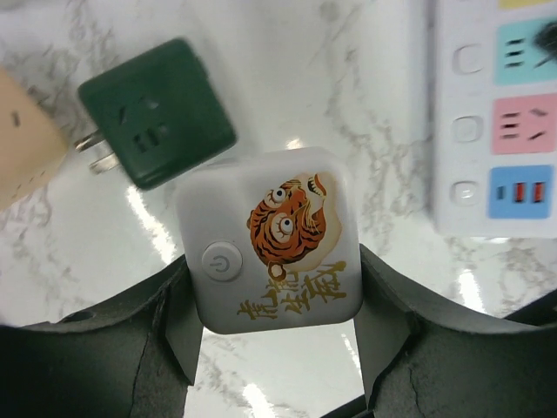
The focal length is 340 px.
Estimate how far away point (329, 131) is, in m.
0.234
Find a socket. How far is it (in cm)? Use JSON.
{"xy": [525, 121], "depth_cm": 20.6}
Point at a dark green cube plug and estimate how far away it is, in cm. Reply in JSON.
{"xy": [155, 108], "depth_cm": 15.8}
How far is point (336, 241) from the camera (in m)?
0.106
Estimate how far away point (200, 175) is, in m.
0.106
